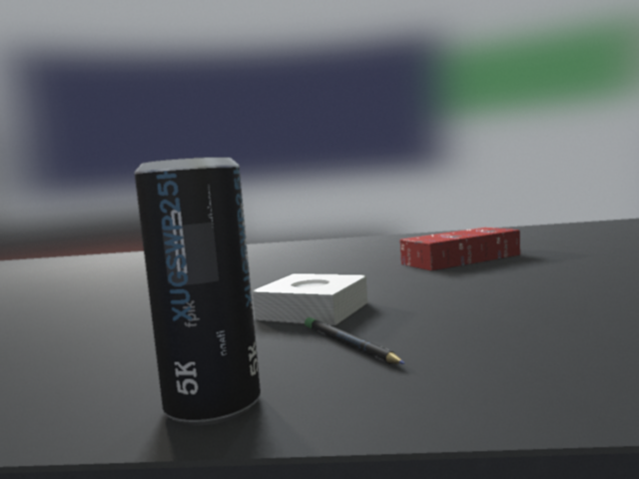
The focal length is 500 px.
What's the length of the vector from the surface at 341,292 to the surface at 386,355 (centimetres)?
11.3 centimetres
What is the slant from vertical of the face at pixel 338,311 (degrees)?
0°
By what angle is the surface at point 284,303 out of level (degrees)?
90°
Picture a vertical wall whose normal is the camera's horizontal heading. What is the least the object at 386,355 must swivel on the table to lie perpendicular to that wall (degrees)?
30°
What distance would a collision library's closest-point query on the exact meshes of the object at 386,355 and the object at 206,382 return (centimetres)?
8.1 centimetres
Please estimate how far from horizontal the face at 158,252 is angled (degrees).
90°
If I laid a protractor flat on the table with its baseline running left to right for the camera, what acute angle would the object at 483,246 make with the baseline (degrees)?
25°
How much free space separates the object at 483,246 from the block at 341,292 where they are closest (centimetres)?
15.5 centimetres
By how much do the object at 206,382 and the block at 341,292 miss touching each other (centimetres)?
12.5 centimetres
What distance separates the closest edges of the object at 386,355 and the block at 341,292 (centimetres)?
0.5 centimetres
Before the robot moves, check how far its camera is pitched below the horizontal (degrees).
7°
